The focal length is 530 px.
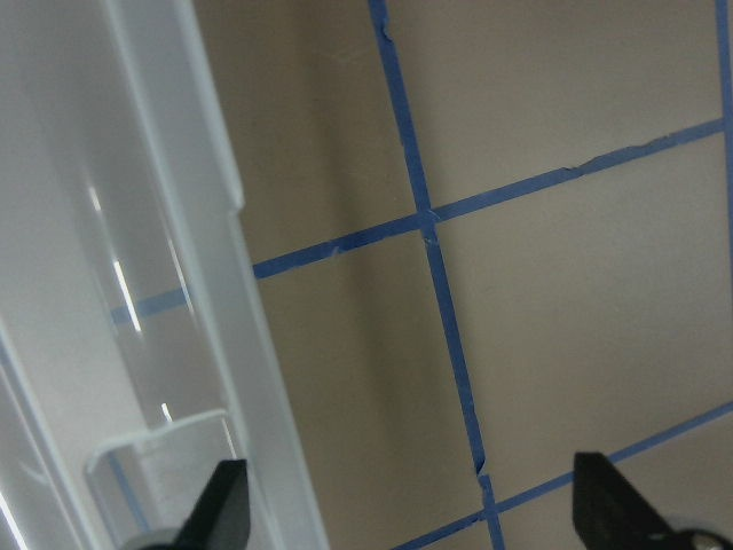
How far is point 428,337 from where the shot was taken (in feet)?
1.197

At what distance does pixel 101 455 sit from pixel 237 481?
242mm

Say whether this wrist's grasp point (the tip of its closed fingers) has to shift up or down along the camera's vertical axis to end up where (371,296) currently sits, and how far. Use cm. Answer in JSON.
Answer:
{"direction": "up", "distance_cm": 4.4}

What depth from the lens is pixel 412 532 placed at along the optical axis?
0.401 meters

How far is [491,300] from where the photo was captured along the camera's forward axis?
1.215 ft

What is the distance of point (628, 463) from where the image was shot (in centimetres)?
44.0

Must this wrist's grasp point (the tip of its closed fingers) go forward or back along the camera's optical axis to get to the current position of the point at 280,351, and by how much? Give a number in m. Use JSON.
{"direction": "forward", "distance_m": 0.180}

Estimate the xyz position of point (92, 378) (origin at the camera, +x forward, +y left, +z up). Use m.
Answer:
(0.315, 0.164, -0.061)

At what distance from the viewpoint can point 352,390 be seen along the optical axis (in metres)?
0.360

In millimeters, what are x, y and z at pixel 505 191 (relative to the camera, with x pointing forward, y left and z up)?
(353, -91, 55)

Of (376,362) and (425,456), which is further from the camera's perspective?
(425,456)

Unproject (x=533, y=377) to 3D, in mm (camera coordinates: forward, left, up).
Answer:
(395, -122, -76)

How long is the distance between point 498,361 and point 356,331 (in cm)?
11.0

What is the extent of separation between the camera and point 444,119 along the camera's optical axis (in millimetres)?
331

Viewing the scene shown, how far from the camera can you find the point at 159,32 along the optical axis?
281 millimetres

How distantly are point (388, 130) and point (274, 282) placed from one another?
117 millimetres

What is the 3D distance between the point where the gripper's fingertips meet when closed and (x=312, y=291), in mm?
188

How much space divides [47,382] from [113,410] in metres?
0.040

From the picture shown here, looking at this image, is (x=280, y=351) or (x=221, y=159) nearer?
(x=221, y=159)

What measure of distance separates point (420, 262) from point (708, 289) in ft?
0.795

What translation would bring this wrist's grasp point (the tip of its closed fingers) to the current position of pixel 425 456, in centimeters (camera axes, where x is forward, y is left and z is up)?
(22.7, -2.9, -7.4)

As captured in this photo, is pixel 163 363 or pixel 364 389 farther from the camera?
pixel 364 389

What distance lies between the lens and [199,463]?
0.345m

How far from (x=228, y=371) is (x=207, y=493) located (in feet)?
0.706

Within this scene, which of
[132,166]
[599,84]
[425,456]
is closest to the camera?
[132,166]

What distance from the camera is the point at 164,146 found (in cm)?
29.5

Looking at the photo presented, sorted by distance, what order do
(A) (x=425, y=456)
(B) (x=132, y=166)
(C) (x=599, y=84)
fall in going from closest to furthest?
1. (B) (x=132, y=166)
2. (C) (x=599, y=84)
3. (A) (x=425, y=456)
